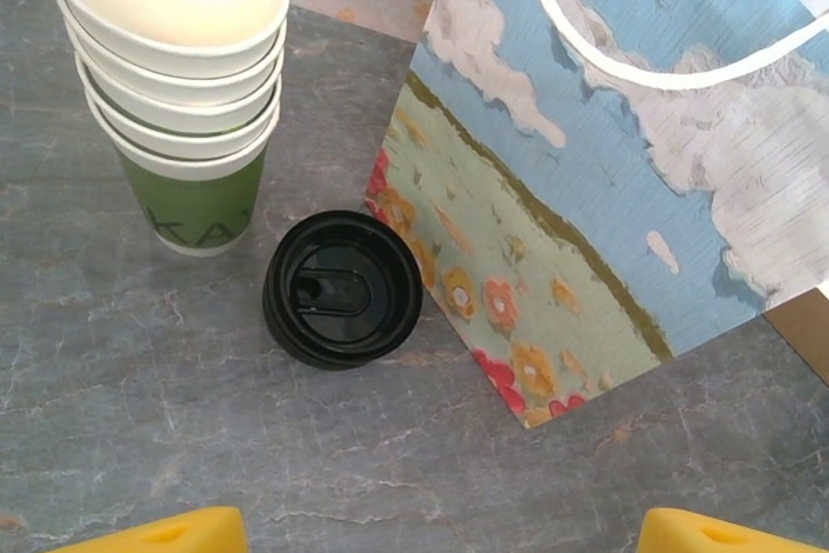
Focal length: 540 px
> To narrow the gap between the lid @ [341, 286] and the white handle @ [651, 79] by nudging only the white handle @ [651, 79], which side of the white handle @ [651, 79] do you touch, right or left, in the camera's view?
right
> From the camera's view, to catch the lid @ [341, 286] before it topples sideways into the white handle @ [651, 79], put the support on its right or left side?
right
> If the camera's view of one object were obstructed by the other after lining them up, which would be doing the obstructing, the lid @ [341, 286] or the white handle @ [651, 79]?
the white handle
